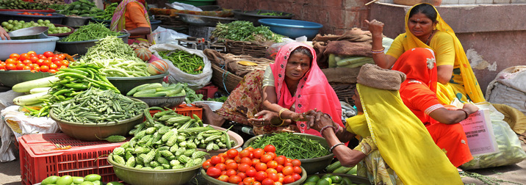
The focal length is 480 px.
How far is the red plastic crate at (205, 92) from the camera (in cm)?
608.6
